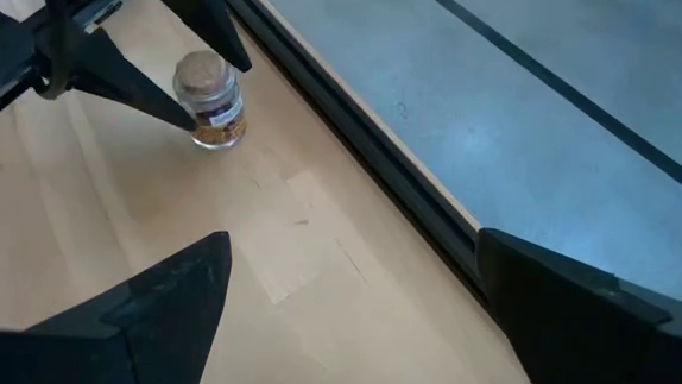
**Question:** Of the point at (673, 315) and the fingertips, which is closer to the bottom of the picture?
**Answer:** the point at (673, 315)

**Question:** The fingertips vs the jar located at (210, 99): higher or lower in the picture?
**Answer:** lower

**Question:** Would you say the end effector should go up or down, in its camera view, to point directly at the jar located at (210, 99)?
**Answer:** up

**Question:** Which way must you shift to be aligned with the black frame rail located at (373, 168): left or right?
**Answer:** right

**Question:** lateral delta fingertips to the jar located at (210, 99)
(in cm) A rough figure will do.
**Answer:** left: 7

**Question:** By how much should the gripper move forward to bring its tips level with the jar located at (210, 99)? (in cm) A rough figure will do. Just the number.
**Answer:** 14

